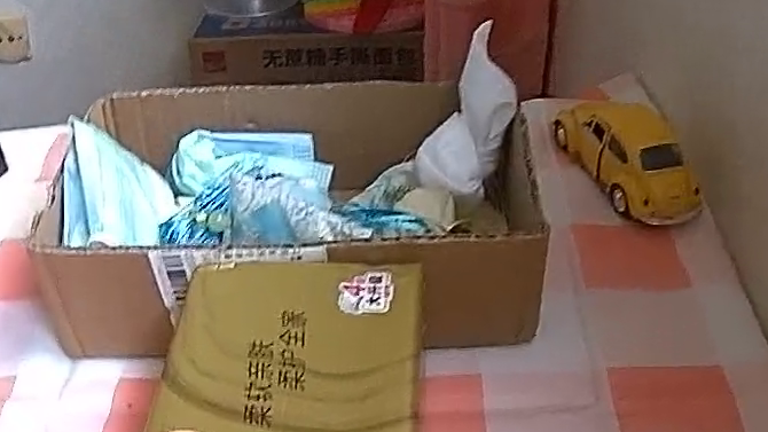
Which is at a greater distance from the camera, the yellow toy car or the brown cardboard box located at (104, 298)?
the yellow toy car
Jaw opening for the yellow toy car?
53 millimetres
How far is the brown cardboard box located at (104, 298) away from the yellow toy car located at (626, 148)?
283 millimetres
